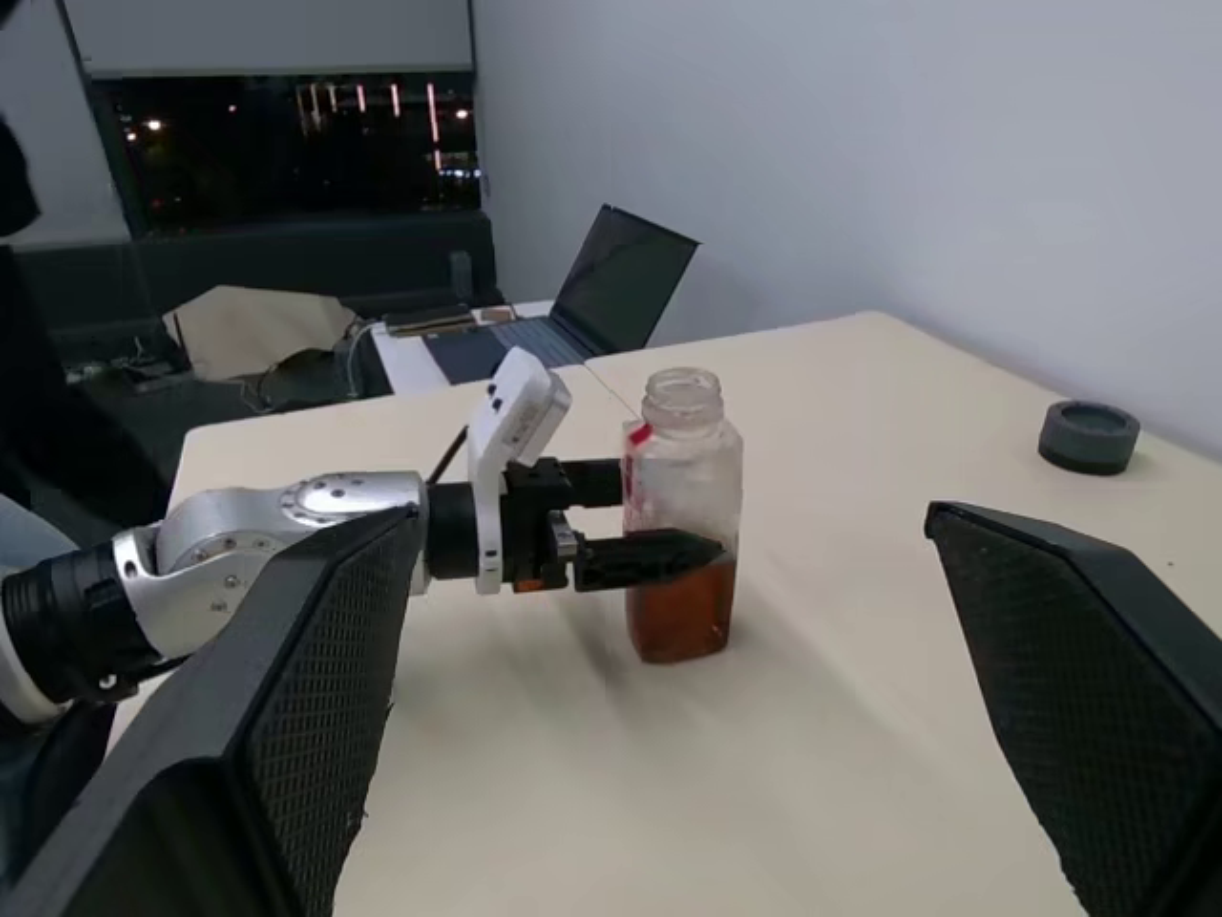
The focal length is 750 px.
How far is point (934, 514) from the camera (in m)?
0.104
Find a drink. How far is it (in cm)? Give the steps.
Location: (682, 608)
Edges: (630, 634), (732, 602)
Apparent size = √((732 - 630)² + (634 - 602)²) = 107 px
True size ≈ 5.6 cm
Depth = focal length · true size / apparent size = 750 · 5.6 / 107 = 39.3 cm
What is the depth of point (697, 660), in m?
0.403
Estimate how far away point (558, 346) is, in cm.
99.1
